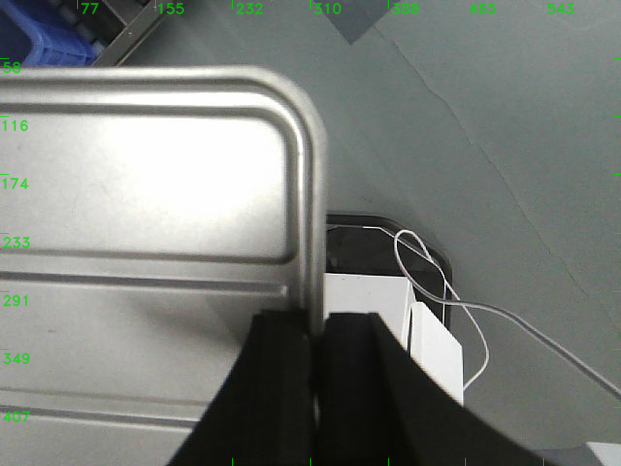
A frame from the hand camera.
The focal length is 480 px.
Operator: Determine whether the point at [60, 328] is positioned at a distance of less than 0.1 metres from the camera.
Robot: No
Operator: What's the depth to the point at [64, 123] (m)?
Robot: The depth is 0.117 metres.
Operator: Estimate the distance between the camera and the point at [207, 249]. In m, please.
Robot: The depth is 0.122 metres.
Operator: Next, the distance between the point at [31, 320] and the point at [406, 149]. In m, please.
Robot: Somewhere around 0.865 metres.
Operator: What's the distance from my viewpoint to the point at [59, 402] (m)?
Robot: About 0.149 metres.
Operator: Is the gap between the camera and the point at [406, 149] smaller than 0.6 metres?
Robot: No
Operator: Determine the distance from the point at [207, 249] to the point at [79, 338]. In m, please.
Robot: Around 0.047 metres, point to point.
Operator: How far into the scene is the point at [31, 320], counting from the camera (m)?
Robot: The point at [31, 320] sits about 0.136 metres away.
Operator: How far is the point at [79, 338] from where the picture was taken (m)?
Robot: 0.134 metres, roughly.
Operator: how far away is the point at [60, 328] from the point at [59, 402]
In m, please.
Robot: It's about 0.031 metres.
